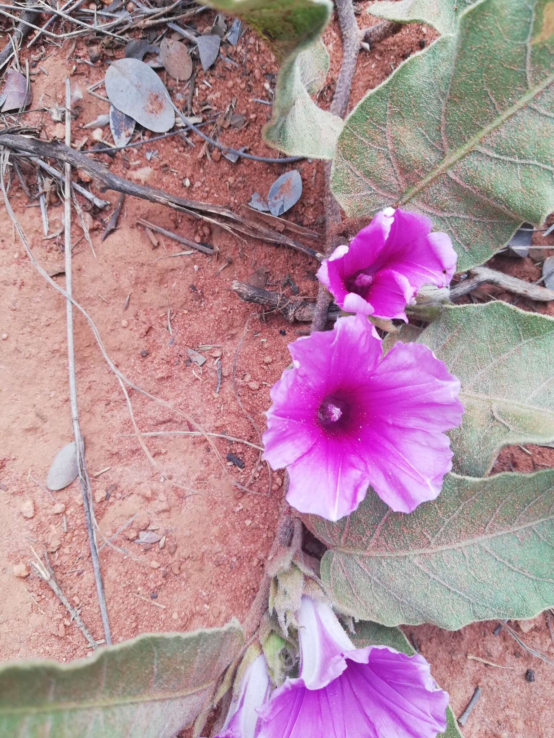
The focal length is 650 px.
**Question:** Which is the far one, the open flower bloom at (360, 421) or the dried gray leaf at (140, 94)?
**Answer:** The dried gray leaf

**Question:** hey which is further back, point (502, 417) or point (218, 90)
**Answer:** Point (218, 90)

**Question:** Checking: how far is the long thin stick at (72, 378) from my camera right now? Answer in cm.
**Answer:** Approximately 27.2 cm

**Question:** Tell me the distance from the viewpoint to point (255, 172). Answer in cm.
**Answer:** Approximately 29.1 cm

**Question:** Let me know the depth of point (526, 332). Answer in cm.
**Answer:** Approximately 24.4 cm

